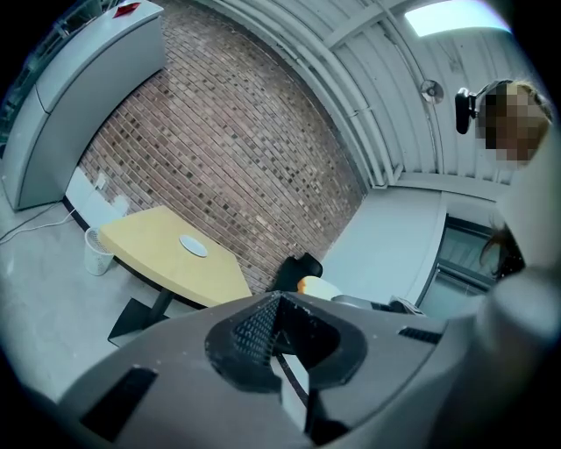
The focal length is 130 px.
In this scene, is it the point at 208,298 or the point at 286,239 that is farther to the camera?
the point at 286,239

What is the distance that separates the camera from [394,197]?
1573mm

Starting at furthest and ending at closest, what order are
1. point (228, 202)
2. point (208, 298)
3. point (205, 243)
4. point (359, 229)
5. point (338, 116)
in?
point (359, 229)
point (338, 116)
point (228, 202)
point (205, 243)
point (208, 298)

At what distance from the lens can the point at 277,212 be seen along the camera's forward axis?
4.259 feet

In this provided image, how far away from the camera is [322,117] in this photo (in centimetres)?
130.4

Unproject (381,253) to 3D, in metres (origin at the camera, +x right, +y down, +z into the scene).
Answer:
(1.162, 0.319, 1.285)

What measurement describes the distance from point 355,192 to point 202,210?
1.957m

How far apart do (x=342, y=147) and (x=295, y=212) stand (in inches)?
44.14

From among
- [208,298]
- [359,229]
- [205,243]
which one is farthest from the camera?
[359,229]

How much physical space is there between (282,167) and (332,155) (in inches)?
28.98

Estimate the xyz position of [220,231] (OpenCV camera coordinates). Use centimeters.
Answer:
(-52.2, 5.9, 109.7)

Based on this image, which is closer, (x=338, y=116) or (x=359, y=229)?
(x=338, y=116)

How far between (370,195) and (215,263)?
2.285 m

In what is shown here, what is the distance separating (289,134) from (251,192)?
28.25 inches

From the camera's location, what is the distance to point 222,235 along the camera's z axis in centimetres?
110.9

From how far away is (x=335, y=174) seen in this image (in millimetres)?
1540

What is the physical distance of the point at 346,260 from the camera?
151.3cm

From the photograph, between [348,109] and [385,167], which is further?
[385,167]

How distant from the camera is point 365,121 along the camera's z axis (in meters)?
1.169

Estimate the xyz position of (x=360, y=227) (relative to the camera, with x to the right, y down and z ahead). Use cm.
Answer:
(111.2, 3.2, 166.8)

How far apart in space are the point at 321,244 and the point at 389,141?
1755mm

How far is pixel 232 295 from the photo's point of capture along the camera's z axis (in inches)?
19.01

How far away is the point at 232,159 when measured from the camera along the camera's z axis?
1.015 metres
